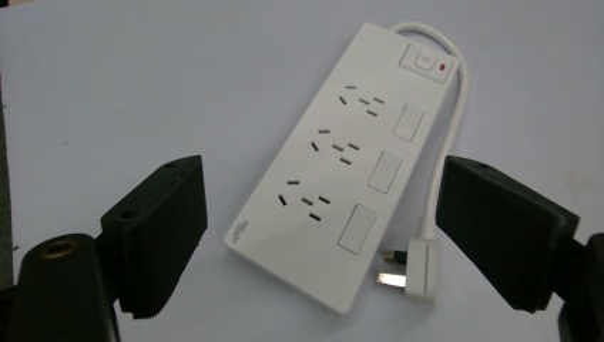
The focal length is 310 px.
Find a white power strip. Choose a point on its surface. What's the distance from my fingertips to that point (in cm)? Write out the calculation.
Where the fingertips would meet: pixel (329, 176), depth ≈ 11.2 cm
White power strip: pixel (306, 231), depth ≈ 19.2 cm
Ahead = object depth − fingertip depth = 19.2 − 11.2 = 8.0 cm
Right of the fingertips ≈ -0.7 cm
Down from the fingertips ≈ 3.5 cm
Straight-line distance = √(ahead² + right² + down²) = √(8.0² + (-0.7)² + 3.5²) = 8.8 cm
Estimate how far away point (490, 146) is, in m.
0.241
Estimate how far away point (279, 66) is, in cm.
27.2
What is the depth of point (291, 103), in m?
0.257
